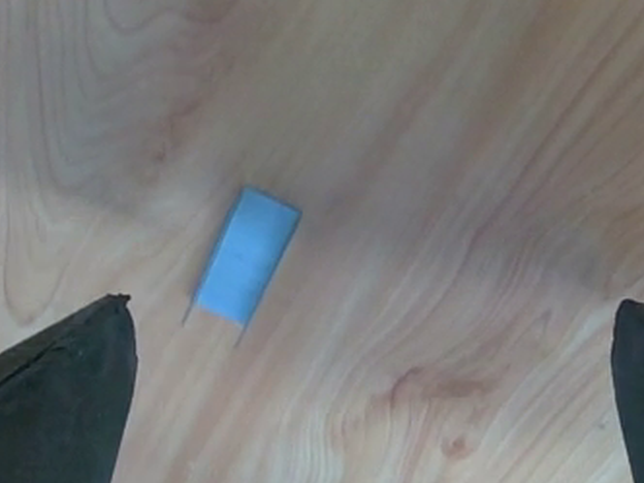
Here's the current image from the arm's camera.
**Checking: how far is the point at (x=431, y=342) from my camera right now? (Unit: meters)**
Its depth is about 0.176 meters.

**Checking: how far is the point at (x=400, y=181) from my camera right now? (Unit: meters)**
Its depth is about 0.153 meters.

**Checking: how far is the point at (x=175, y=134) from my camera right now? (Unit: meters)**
Its depth is about 0.158 meters.

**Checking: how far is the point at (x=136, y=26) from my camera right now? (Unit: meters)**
Its depth is about 0.146 meters.

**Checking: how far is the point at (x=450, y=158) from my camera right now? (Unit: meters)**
Its depth is about 0.147 meters.

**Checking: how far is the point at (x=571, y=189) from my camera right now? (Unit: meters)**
Its depth is about 0.145 meters.

